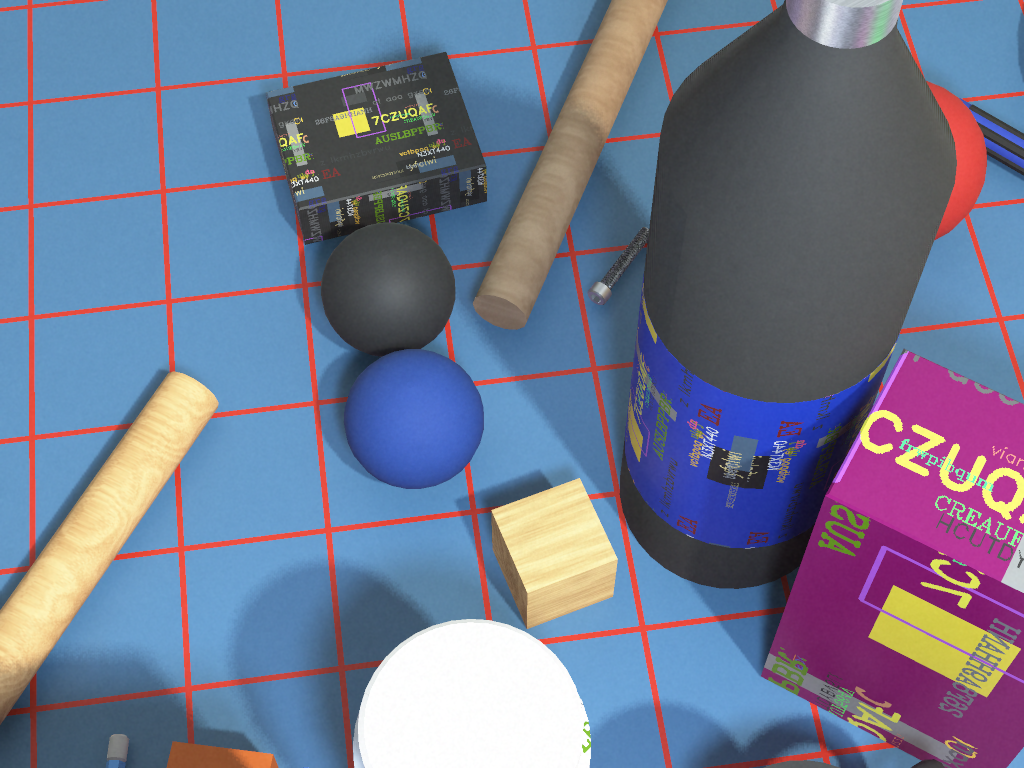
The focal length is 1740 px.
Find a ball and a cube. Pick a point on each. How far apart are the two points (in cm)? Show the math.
Ball: at (414, 419), depth ≈ 67.6 cm
Cube: at (553, 553), depth ≈ 66.5 cm
Gap across the image ≈ 7.4 cm
Depth gap = 67.6 - 66.5 = 1.1 cm
Total distance = sqrt(gap across the image^2 + depth gap^2) = sqrt(7.4^2 + 1.1^2) = 7.5 cm
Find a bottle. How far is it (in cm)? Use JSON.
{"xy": [776, 282], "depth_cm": 50.3}
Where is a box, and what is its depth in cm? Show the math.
Position in the image: (377, 147)
Edge pixels: (284, 168), (471, 124)
Apparent size = sqrt((471 - 284)^2 + (168 - 124)^2) = 192 px
Real size ≈ 8.5 cm
Depth = focal length * real size / apparent size = 1740 * 8.5 / 192 = 77.0 cm
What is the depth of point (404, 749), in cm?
52.4
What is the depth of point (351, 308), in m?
0.71
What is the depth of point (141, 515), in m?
0.70
